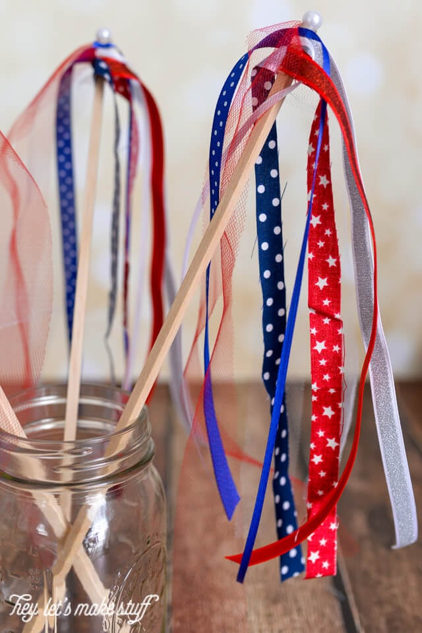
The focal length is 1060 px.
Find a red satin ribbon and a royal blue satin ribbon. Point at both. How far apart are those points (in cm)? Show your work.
Red satin ribbon: at (329, 92), depth: about 45.5 cm
Royal blue satin ribbon: at (285, 348), depth: about 47.2 cm
Difference across the image: about 11.1 cm
Depth difference = 47.2 - 45.5 = 1.7 cm
Total distance = sqrt(difference across the image^2 + depth difference^2) = sqrt(11.1^2 + 1.7^2) = 11.2 cm
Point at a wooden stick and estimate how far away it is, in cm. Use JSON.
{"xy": [175, 315], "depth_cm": 45.6}
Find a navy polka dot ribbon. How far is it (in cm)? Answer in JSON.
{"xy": [276, 321], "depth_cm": 50.4}
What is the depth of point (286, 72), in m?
0.46
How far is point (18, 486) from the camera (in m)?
0.48
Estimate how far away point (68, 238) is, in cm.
63.0
